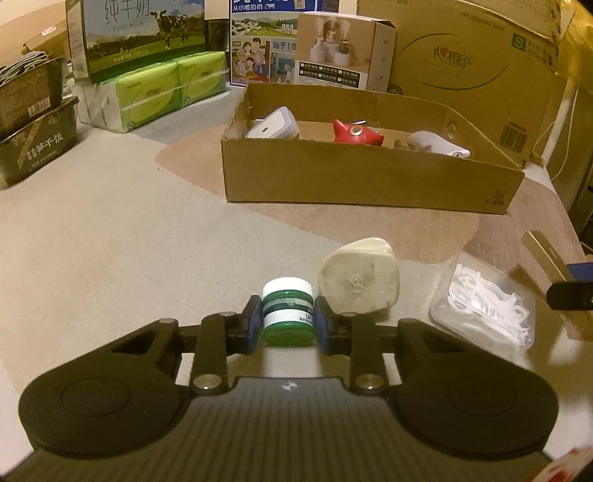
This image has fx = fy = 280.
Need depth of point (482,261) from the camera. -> 8.6 inches
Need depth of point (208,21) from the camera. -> 18.8 inches
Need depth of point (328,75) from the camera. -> 15.2 inches
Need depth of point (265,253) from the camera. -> 8.4 inches
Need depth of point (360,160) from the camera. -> 8.8 inches
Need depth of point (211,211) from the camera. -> 9.6 inches
